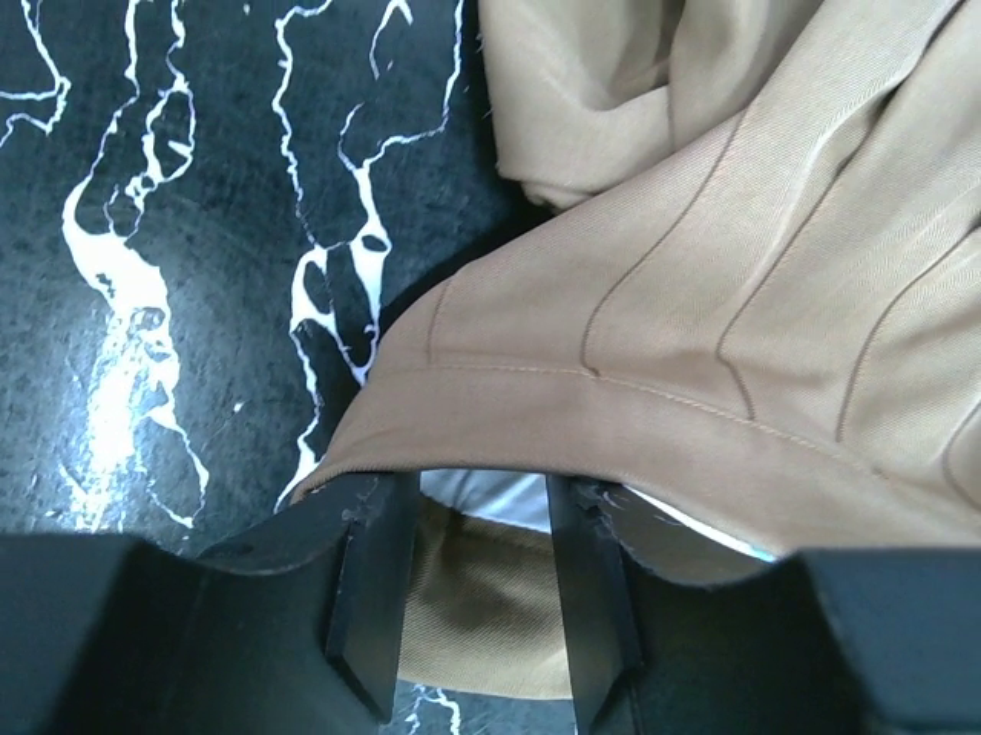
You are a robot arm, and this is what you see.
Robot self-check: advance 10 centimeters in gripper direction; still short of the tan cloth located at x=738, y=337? No
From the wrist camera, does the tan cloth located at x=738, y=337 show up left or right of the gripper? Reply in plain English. Aligning the TCP with the tan cloth located at x=738, y=337 requires a shift to the right.
